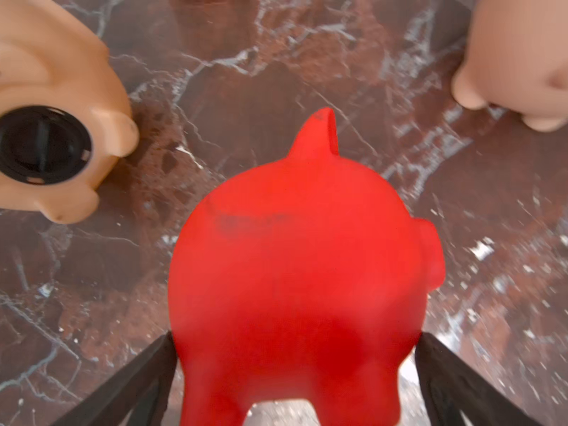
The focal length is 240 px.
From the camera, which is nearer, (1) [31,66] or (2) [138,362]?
(2) [138,362]

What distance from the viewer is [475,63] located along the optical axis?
0.14m

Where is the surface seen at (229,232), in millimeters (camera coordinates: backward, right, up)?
(-89, -20, -7)

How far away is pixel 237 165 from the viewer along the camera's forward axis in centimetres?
18.7

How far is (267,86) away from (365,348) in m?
0.18

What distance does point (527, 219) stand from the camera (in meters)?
0.15

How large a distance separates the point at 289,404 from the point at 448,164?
19.1 cm

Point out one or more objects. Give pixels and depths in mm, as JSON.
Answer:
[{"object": "red piggy bank", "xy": [296, 276], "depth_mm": 82}]

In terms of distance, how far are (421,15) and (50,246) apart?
0.34m

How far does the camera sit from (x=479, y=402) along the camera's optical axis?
0.06 meters

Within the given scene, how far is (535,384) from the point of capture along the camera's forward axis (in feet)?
0.47

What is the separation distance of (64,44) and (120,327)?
0.579 ft

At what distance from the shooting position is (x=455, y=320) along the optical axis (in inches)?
6.04

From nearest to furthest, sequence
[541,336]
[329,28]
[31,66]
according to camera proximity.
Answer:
[31,66], [541,336], [329,28]

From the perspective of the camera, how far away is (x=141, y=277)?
0.19 meters

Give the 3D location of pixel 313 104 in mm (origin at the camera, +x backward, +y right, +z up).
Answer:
(-183, 23, 78)

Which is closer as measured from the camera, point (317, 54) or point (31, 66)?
point (31, 66)

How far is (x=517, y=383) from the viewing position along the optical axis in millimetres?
145
